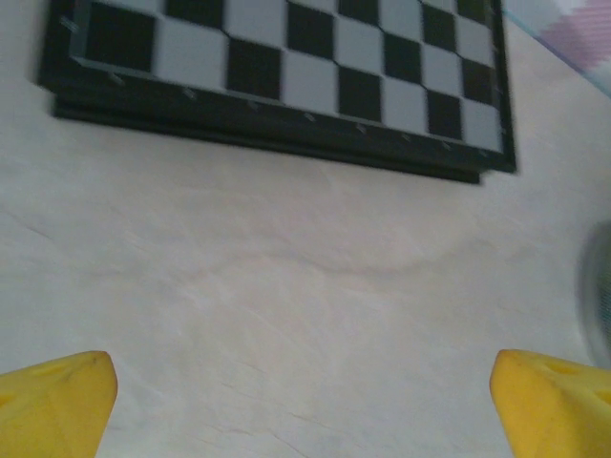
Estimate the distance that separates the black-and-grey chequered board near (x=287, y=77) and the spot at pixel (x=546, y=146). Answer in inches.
Approx. 12.7 inches
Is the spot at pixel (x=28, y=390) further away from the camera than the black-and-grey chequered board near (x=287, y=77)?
Nope
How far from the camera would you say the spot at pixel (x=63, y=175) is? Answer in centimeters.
Approx. 22.7 centimeters
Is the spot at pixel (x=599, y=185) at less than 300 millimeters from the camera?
Nope
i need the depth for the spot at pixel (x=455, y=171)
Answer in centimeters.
Approx. 34.0 centimeters
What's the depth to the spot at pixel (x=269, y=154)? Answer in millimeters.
Approx. 282 millimeters
